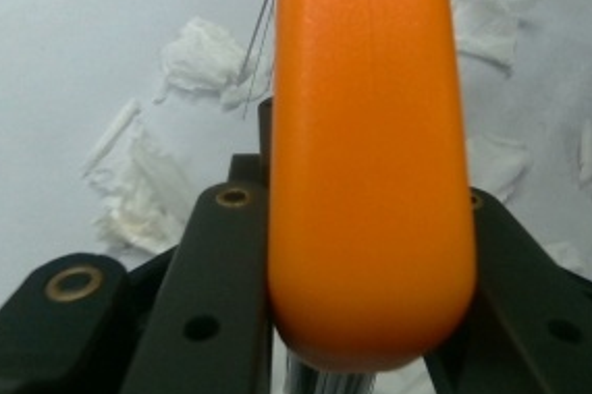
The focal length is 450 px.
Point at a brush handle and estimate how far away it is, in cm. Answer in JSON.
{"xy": [370, 233], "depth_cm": 6.3}
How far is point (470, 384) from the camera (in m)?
0.065
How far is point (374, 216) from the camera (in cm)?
6.3
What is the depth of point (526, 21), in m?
0.273
